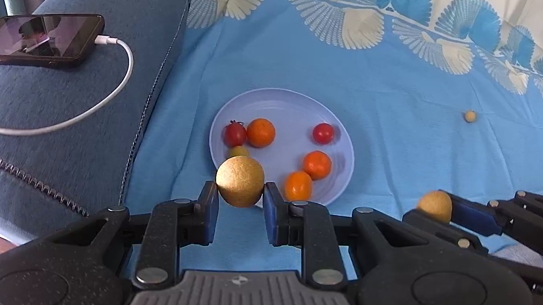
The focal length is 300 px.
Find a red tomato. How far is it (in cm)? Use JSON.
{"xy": [233, 132], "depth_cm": 38.4}
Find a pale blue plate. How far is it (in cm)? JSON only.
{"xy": [293, 114], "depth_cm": 43.7}
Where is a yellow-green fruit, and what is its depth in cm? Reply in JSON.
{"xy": [436, 204], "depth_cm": 14.8}
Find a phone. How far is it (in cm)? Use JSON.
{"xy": [57, 39], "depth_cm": 24.9}
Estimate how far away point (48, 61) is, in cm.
23.3
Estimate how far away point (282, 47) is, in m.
0.536
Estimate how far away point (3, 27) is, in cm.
25.2
